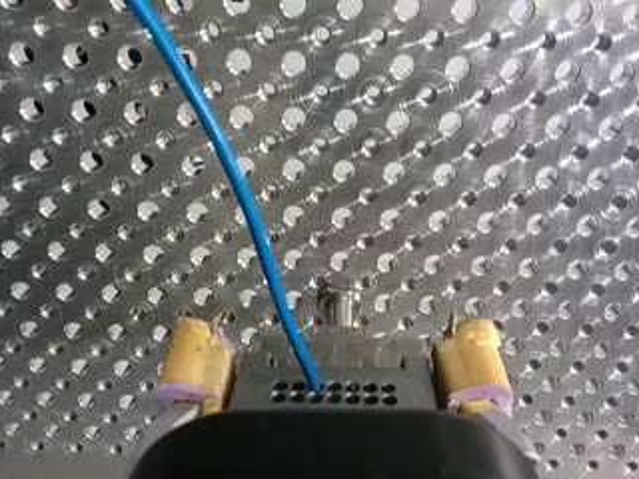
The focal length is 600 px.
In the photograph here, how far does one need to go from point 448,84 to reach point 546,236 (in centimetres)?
7.7

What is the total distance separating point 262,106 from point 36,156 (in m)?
0.093

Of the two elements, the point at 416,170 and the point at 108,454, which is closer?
the point at 416,170

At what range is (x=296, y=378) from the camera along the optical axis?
12.8 cm

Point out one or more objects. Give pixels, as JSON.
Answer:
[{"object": "grey connector block", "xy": [342, 364]}, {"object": "blue cable", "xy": [242, 190]}]

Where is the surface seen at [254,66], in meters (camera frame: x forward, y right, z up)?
(0.222, -0.024, 0.063)

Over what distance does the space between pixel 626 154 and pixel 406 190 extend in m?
0.085

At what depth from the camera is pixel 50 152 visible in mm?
238

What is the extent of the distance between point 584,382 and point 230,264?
17.1cm

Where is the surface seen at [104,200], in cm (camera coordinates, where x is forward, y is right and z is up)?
(24.7, -8.7, 1.6)

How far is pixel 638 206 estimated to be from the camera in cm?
24.1

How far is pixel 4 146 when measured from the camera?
0.238 m

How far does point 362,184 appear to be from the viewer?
0.784 ft

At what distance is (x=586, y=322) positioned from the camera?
264mm

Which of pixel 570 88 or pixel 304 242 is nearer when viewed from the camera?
pixel 570 88

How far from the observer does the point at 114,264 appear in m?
0.259

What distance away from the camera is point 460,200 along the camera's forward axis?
0.793 feet

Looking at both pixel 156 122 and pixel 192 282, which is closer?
pixel 156 122
